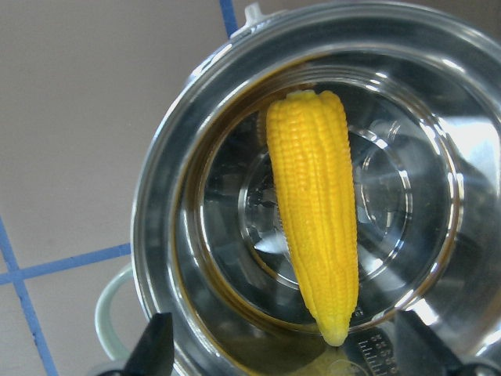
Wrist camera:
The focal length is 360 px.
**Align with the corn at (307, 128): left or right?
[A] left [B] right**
B

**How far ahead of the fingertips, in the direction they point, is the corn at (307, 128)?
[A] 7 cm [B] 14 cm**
A

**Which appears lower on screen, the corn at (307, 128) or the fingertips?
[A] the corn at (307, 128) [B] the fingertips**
B

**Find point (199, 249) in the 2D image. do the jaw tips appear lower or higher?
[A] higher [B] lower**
B

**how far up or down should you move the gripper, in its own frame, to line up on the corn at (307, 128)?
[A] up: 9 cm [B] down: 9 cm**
A

